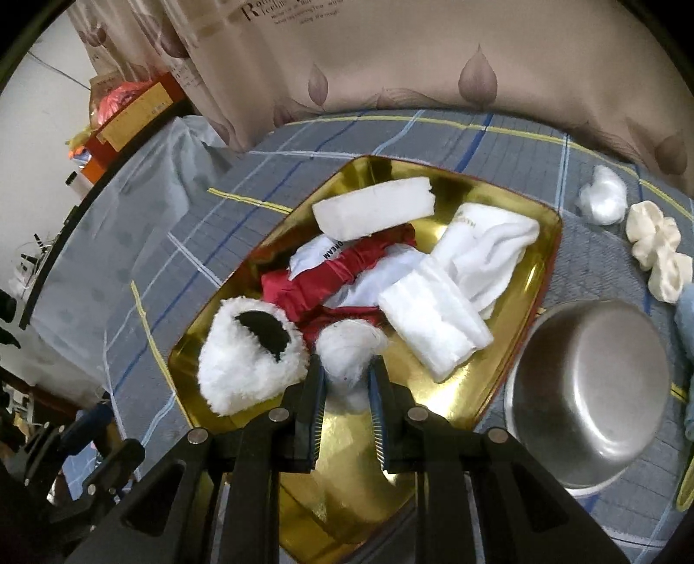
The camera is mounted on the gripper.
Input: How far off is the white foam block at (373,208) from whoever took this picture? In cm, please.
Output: 15.8 cm.
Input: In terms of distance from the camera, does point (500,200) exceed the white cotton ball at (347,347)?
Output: Yes.
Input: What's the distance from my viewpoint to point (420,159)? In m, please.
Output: 0.258 m.
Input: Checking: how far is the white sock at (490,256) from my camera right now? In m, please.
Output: 0.136 m.
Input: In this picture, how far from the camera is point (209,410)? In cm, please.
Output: 14.5 cm.
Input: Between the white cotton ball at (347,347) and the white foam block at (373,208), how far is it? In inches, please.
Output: 3.5 in.
